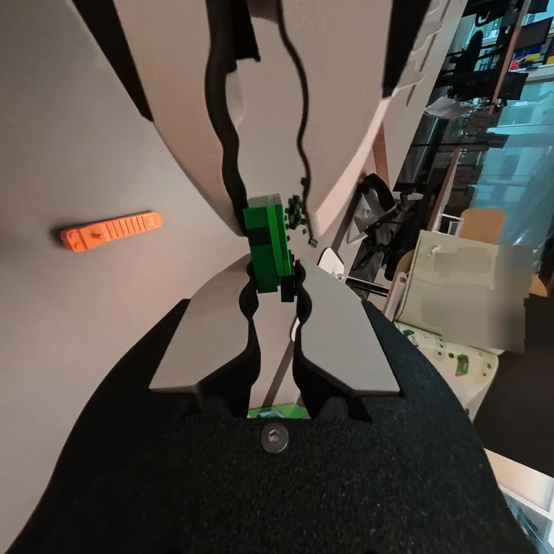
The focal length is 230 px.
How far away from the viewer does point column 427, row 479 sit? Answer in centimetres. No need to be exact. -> 4 centimetres
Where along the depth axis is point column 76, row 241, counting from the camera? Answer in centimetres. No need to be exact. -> 17 centimetres
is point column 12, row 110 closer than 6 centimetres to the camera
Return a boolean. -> false
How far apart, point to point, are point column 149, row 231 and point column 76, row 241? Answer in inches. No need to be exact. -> 2 inches
